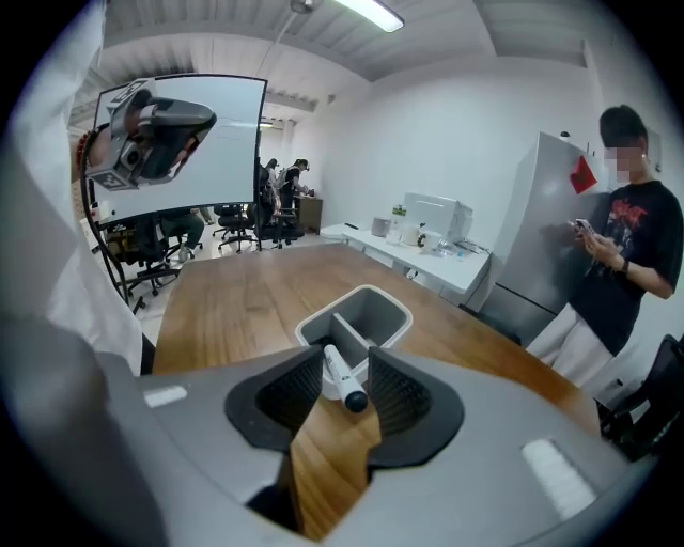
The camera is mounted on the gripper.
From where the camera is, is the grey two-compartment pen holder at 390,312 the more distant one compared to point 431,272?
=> no
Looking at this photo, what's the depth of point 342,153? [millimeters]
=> I'd estimate 2403 millimeters.
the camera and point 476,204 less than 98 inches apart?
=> yes
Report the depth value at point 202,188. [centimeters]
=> Approximately 77.7 centimeters.
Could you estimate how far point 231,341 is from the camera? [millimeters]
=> It's about 213 millimeters away.
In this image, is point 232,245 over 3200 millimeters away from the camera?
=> no
